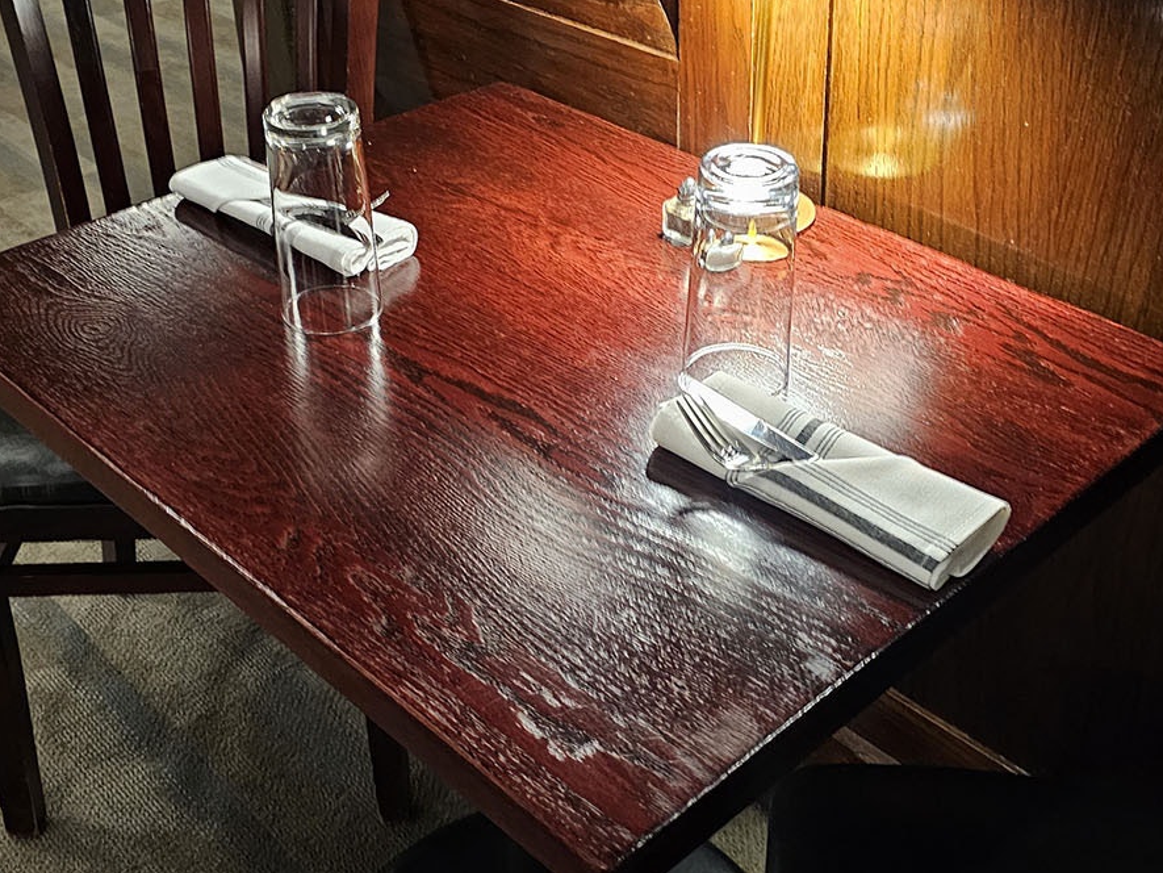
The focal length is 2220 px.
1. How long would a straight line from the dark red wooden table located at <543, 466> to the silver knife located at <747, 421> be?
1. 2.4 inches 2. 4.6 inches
2.
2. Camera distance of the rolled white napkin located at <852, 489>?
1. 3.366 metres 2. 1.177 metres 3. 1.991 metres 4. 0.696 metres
2.
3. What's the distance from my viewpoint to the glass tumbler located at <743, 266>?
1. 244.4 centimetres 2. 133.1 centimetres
2.
